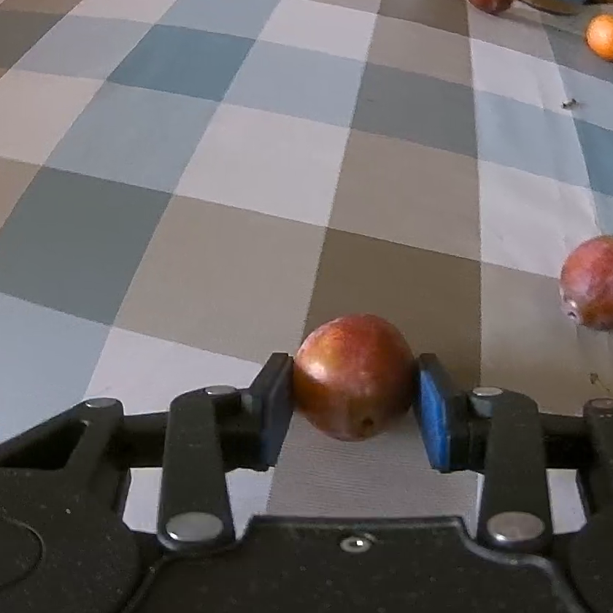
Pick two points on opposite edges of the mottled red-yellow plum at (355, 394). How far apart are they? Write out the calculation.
Real size ≈ 3.4 cm
Edge pixels: (355, 314), (355, 441)
Size in the image = 441 − 314 = 127 px
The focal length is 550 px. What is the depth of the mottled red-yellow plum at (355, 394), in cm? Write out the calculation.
Distance = focal length × real size / size in the image = 550 × 3.4 / 127 = 14.7 cm
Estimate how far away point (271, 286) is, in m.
0.193
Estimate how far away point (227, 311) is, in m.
0.183
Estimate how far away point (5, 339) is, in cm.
15.6
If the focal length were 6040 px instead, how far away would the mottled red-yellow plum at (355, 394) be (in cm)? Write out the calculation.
Distance = focal length × real size / size in the image = 6040 × 3.4 / 127 = 161.7 cm
